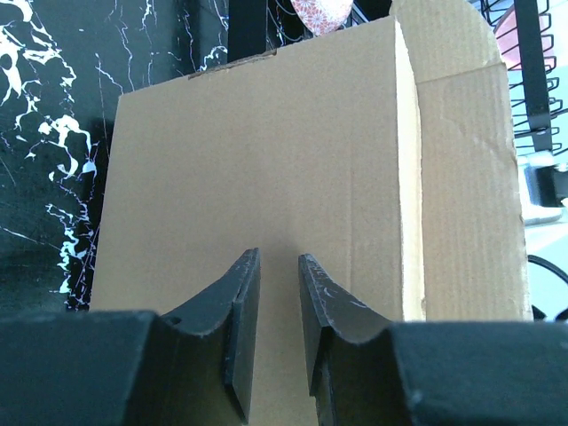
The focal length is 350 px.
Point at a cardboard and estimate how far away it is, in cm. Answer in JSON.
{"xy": [282, 151], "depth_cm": 16.9}
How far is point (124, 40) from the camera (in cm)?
26.7
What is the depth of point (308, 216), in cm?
15.9
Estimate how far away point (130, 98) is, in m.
0.224
